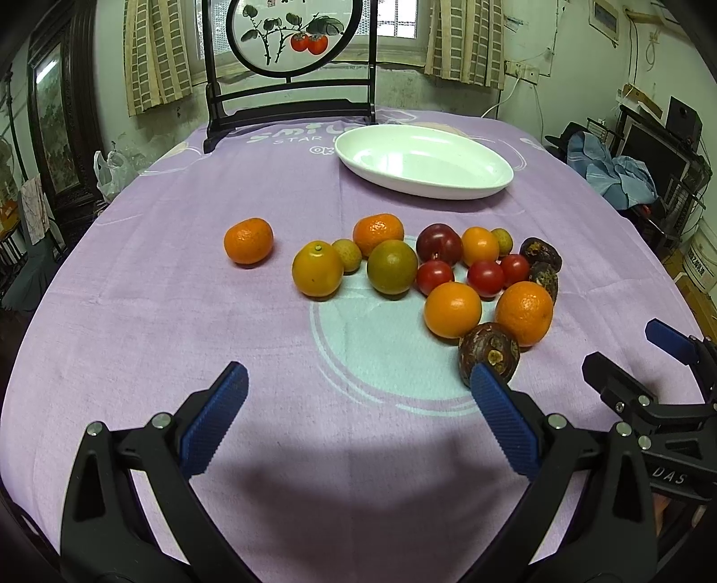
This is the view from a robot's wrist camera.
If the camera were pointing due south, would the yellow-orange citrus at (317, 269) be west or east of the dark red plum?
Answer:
east
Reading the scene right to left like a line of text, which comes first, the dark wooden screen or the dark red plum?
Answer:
the dark red plum
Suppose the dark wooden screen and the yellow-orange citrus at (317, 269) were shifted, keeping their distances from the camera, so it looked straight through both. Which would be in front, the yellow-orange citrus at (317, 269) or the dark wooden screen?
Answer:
the yellow-orange citrus
